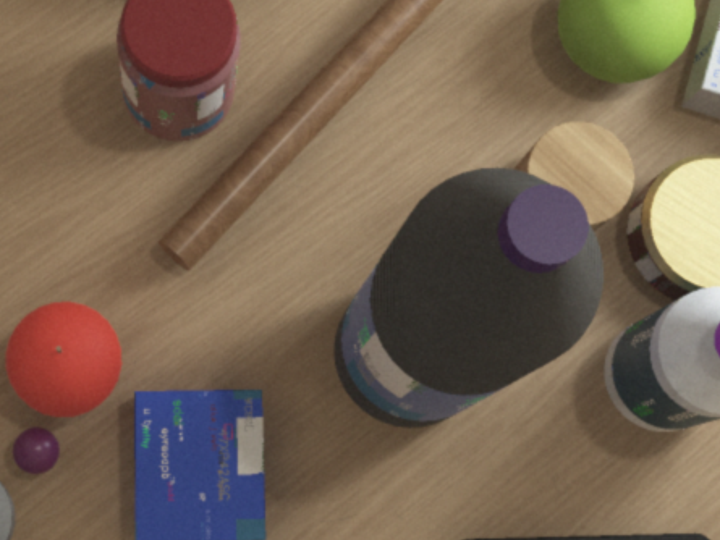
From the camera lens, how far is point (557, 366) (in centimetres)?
83.6

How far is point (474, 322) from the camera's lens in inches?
22.48

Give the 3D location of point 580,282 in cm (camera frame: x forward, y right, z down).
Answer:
(57.2, 8.7, 0.5)

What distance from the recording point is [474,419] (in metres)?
0.82

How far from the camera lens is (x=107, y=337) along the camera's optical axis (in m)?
0.76

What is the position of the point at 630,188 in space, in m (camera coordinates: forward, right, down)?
(0.804, 0.149, -0.045)

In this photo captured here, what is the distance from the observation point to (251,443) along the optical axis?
2.549 feet

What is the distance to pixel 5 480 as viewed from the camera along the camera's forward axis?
2.564 feet

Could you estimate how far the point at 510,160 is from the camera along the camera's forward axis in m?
0.86

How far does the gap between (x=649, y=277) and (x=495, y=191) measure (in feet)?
0.97

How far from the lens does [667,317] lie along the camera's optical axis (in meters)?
0.75

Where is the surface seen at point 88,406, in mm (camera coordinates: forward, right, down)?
(759, -147, 74)

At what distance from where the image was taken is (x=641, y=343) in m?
0.78
